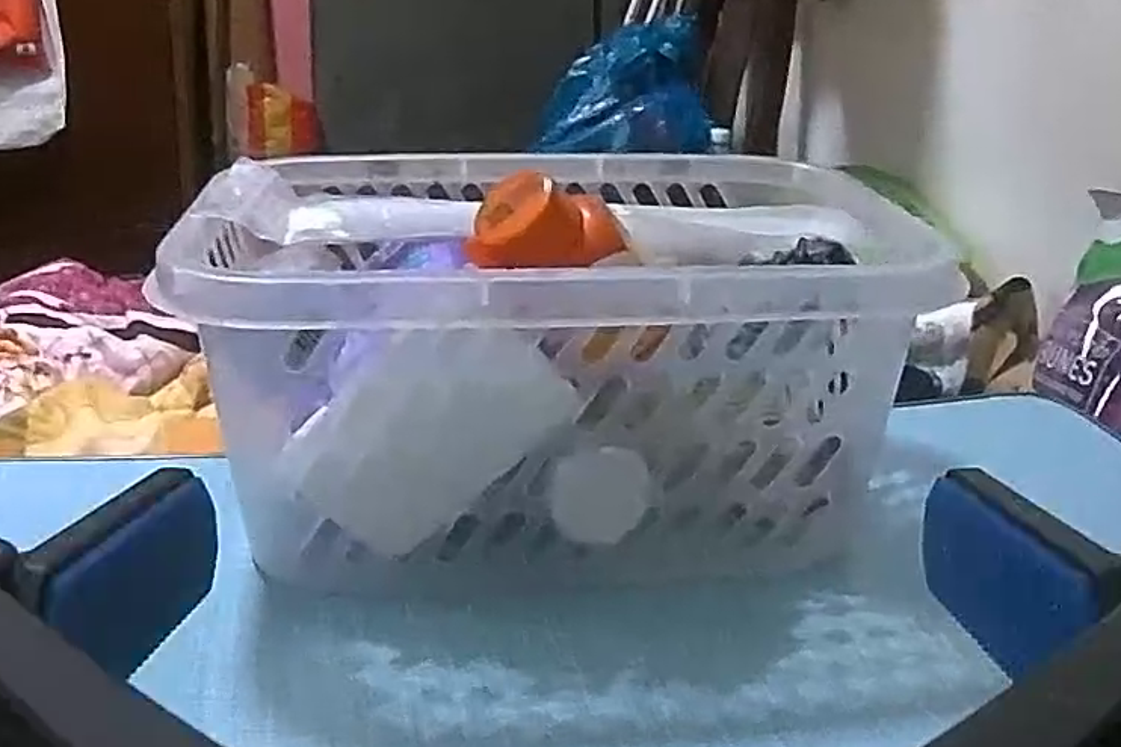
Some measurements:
Relative to the white rectangular container at (425, 437), which way is the white round lid at (602, 493) in the photo: right or left? Answer in JSON.
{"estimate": "right"}
Consider the orange cap at (546, 221). Is the translucent plastic basket at (727, 483) to its right or its left in the image? Answer in JSON.
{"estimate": "right"}
Is the white round lid at (602, 493) wider than a width of 0.09 m? Answer in JSON.
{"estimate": false}
Down or up: in the picture, where is the white round lid at (602, 493) compared with the orange cap at (546, 221)? Answer in JSON.
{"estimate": "down"}
